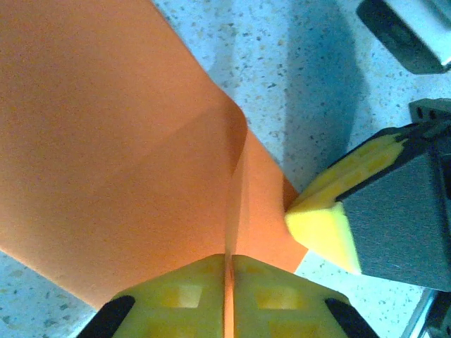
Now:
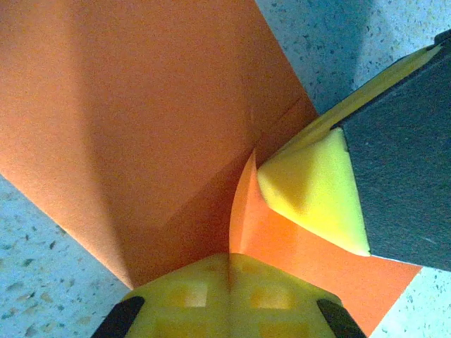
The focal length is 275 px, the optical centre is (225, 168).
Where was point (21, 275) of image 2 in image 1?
out of view
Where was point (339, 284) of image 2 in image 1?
[269, 248]
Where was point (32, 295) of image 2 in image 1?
out of view
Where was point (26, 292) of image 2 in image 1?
out of view
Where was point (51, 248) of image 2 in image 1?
out of view
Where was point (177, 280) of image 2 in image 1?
on the gripper
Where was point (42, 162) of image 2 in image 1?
out of view
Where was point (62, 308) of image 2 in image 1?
out of view
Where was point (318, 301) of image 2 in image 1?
on the gripper
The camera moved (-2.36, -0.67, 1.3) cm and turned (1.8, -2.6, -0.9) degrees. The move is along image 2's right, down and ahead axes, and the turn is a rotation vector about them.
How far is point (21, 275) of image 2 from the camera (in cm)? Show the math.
Match in image 1: out of view, so can't triangulate
Depth ≈ 6.8 cm
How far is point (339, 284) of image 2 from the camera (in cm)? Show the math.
Match in image 1: (269, 248)
Lens distortion: small
Without the rotation = (269, 248) rotated by (-1.8, 2.6, 0.9) degrees = (281, 259)
Shift in x = 281 - 339 = -58 px
Pixels from centre = 281 - 225 = 56 px
Depth = (focal length * move right - pixels from centre * move ahead) / shift = (275 * (-2.36) - 56 * 1.3) / (-58) = (-649 - 72.8) / (-58) = -721.8 / (-58) = 12.4 cm
